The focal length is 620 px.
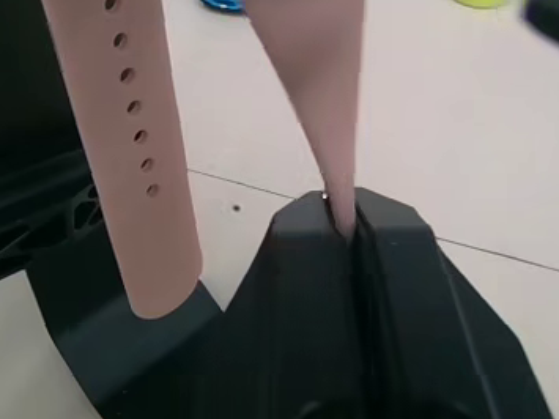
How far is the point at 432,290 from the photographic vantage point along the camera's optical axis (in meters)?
0.07

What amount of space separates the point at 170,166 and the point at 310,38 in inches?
2.40

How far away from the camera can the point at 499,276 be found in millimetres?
245

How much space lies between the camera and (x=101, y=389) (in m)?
0.20

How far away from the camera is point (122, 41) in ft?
0.31

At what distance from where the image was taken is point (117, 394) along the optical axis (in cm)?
20.4

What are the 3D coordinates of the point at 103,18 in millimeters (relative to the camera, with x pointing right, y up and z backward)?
(-26, 28, -89)

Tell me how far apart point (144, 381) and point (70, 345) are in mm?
27

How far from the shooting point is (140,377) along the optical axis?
0.21m

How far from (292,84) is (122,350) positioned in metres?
0.17

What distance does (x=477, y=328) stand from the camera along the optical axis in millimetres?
68

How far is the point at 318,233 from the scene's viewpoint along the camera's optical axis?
0.08 metres

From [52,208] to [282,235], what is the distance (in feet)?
0.25

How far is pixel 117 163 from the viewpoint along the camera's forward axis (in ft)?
0.36

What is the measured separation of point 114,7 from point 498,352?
6.9 cm

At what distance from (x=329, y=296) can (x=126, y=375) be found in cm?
15.6

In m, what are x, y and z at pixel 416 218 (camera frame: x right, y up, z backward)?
(0.017, -0.001, -0.080)

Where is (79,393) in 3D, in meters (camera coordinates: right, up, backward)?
(-0.065, -0.059, -0.210)
